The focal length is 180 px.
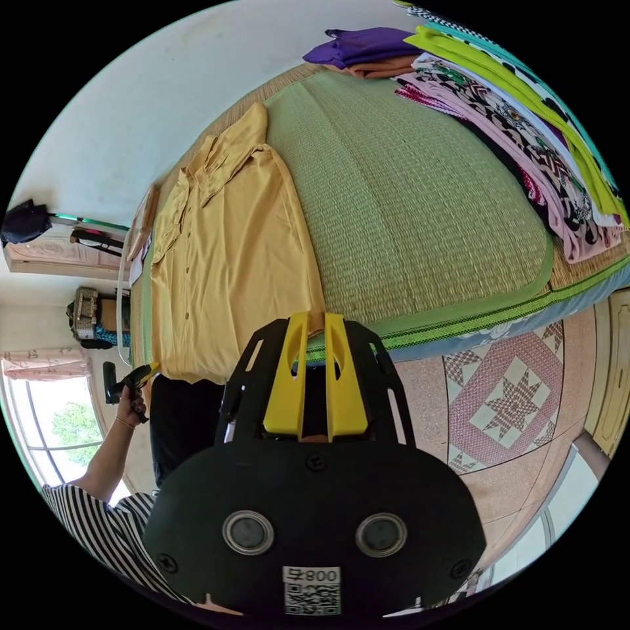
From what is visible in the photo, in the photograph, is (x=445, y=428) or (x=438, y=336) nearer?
(x=438, y=336)

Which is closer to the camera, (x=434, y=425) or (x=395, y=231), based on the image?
(x=395, y=231)

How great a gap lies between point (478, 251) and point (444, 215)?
2.07 inches

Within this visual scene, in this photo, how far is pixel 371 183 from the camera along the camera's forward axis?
190 mm

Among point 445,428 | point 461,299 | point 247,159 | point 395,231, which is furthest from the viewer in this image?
point 445,428

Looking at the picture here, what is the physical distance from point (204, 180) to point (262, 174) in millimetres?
305

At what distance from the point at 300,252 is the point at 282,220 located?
67 mm

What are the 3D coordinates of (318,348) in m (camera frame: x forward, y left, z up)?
(0.209, -0.001, -0.033)

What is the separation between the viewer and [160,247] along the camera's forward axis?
1.573 feet

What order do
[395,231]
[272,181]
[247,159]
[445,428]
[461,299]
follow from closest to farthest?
[461,299] < [395,231] < [272,181] < [247,159] < [445,428]

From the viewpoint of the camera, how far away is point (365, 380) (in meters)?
0.075

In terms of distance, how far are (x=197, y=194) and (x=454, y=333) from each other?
0.647 metres

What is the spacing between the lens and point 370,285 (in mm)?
188

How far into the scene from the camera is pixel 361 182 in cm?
19.5

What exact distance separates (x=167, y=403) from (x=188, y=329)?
0.285m

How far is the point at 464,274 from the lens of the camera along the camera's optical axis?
0.145 m

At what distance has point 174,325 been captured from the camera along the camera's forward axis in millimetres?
401

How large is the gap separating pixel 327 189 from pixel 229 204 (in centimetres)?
22.3

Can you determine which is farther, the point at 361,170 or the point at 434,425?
the point at 434,425

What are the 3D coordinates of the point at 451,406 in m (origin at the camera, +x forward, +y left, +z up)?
(0.589, -0.549, -0.356)

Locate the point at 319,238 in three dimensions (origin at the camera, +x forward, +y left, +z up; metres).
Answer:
(0.221, -0.003, 0.103)

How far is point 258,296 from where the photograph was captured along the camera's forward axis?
258mm

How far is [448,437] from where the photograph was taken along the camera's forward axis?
22.91 inches
